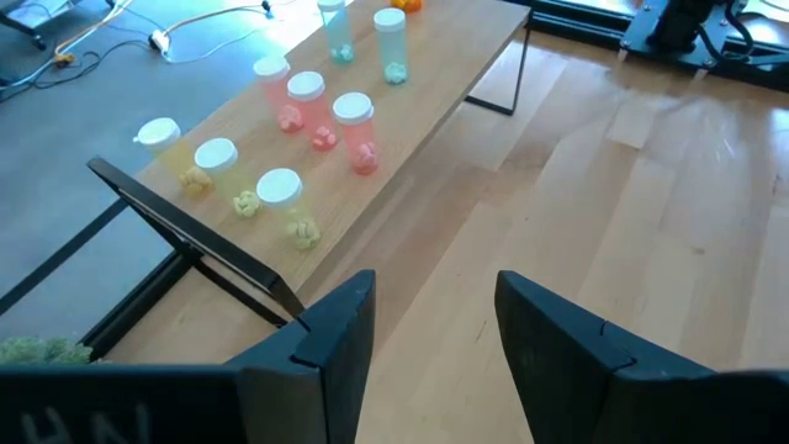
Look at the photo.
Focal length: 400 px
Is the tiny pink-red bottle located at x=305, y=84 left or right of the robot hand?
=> left
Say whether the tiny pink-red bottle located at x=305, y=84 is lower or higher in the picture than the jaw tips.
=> higher
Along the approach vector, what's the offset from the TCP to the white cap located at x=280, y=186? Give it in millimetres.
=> 151 millimetres
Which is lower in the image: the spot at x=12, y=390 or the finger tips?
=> the spot at x=12, y=390
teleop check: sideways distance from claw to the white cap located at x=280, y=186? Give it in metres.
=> 0.085 metres to the left
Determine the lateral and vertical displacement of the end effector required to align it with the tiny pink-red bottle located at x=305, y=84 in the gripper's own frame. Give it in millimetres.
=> 82 millimetres to the left and 53 millimetres up
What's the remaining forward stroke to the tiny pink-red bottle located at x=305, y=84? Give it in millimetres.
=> 225 millimetres
